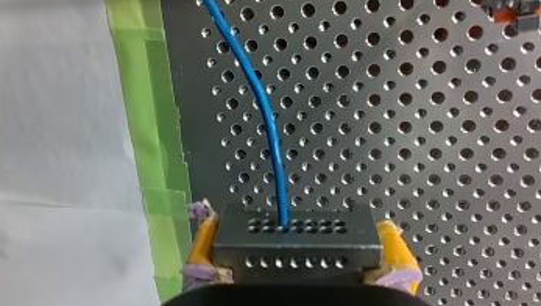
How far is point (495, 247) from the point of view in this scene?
33.6 centimetres

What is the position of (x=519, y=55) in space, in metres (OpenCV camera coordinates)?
(0.150, -0.058, 0.278)

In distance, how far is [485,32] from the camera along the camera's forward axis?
0.28 meters

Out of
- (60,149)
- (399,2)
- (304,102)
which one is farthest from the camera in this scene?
(60,149)

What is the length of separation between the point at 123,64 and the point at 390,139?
0.20 metres

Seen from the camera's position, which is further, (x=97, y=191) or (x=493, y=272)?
(x=97, y=191)

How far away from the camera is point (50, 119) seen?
0.39 metres

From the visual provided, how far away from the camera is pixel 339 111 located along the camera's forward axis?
0.32 m

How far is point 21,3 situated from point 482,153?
340 millimetres

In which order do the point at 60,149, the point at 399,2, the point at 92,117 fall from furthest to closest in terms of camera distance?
1. the point at 60,149
2. the point at 92,117
3. the point at 399,2

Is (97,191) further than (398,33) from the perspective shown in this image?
Yes

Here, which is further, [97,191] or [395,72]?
[97,191]

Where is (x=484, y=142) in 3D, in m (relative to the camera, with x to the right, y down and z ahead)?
(0.142, -0.007, 0.308)

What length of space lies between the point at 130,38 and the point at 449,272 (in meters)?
0.29

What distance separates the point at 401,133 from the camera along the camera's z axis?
12.44 inches

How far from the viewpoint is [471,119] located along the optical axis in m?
0.30

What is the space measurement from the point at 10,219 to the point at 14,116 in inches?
4.48

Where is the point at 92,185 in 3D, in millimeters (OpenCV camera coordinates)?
(-149, 27, 404)

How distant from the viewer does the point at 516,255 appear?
338 millimetres

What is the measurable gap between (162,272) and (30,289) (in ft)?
0.53

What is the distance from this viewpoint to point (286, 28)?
1.000ft

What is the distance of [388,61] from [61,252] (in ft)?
1.14

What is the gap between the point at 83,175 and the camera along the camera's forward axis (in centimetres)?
40.2
